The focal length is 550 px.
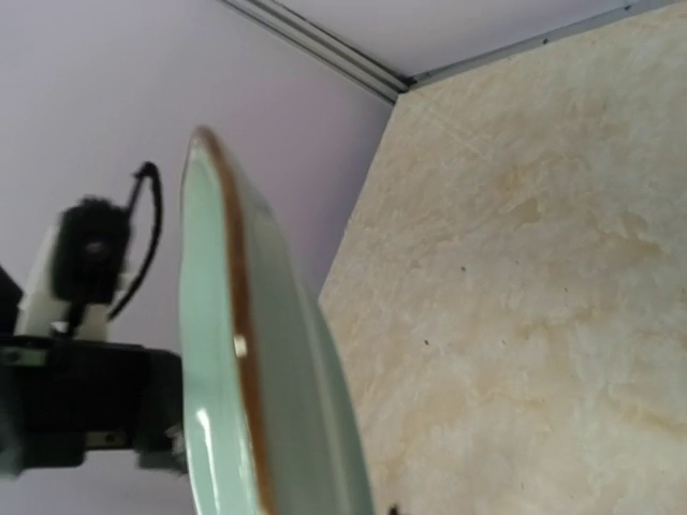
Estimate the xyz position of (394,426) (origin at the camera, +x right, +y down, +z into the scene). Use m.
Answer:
(0.052, 0.157, 0.496)

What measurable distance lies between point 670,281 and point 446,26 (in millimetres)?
439

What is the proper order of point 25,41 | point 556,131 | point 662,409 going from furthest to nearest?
point 25,41 > point 556,131 > point 662,409

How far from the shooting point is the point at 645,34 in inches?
15.85

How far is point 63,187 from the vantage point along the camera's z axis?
0.624 m

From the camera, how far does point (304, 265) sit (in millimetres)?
774

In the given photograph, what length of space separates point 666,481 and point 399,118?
1.918 ft

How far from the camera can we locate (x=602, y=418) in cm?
31.9

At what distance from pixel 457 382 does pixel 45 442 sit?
1.041 ft

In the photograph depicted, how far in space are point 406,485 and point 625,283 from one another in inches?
9.73

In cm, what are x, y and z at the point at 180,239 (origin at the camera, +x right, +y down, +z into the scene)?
(-20.4, -2.3, 69.4)

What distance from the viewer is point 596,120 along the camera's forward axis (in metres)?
0.422

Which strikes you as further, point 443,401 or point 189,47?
point 189,47

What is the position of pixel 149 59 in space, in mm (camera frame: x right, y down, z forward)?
(-244, -256, 664)

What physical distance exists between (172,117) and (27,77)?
0.189m

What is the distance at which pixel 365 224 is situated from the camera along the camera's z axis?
709 millimetres

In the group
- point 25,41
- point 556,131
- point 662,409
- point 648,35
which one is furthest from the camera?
point 25,41

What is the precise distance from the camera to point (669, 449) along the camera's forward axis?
273 mm

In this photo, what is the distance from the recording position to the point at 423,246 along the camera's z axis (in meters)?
0.573

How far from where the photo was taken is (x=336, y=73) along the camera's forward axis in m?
0.786

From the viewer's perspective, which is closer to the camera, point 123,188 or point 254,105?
point 123,188

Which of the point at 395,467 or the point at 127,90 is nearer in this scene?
the point at 395,467

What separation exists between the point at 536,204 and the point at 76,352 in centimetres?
36.8
